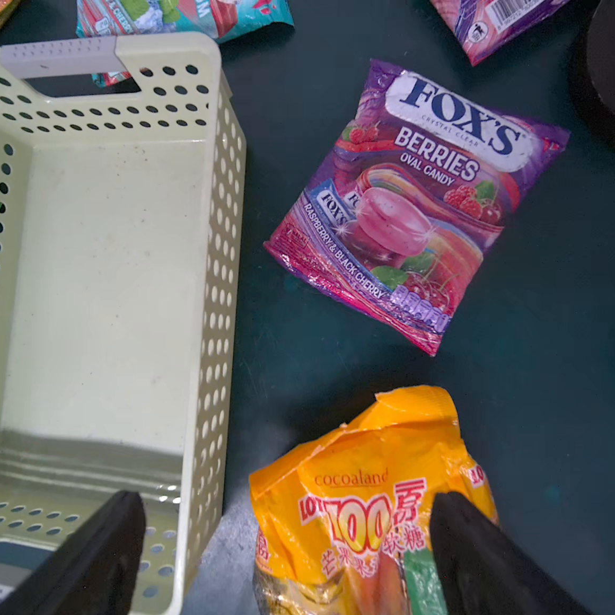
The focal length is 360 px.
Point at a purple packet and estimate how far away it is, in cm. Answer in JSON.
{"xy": [387, 233], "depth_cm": 23.8}
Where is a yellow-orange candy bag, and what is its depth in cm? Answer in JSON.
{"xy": [341, 500], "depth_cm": 19.7}
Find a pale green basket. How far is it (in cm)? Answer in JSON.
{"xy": [47, 394], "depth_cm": 28.5}
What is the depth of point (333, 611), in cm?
19.6
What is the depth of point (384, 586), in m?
0.192
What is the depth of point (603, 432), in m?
0.224
